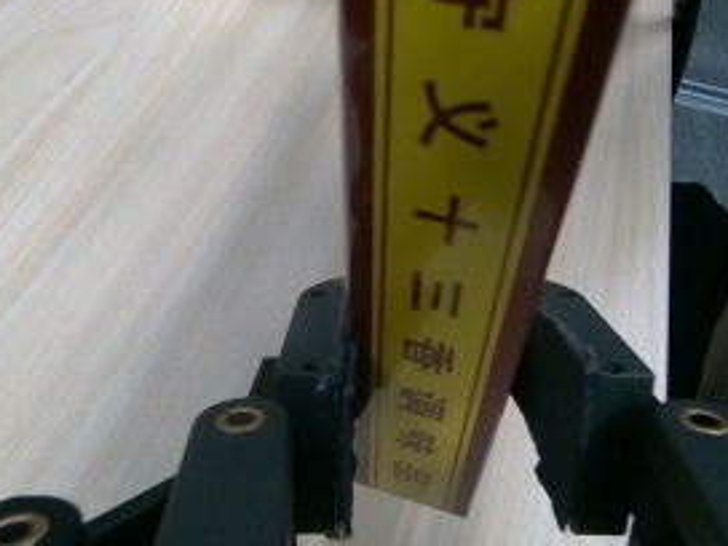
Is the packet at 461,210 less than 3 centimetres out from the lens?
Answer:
no
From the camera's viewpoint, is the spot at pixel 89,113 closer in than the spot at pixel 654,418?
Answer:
no
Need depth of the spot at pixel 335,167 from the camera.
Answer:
21.0 centimetres
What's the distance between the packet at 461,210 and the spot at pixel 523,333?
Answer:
1.9 centimetres
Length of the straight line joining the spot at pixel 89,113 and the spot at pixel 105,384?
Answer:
11.2 centimetres
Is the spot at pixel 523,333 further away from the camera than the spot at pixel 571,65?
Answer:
yes
